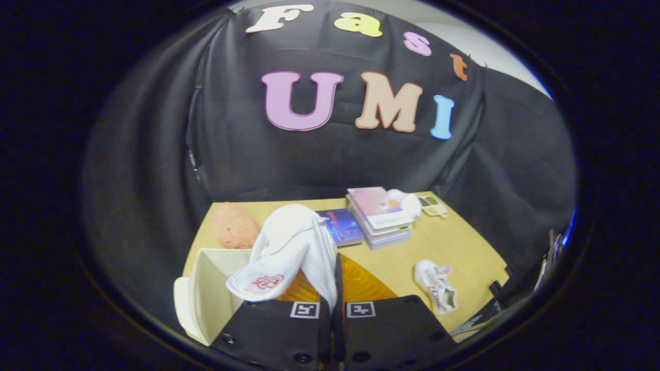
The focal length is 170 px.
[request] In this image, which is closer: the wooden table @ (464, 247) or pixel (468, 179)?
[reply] the wooden table @ (464, 247)
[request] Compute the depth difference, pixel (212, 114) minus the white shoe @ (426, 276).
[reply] 11.7cm
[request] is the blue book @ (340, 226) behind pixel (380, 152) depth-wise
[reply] no
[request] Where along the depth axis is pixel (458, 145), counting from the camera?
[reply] 85.4cm
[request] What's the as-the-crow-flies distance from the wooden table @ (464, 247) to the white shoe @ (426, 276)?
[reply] 31.2cm
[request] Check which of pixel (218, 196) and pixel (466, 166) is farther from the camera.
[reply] pixel (466, 166)
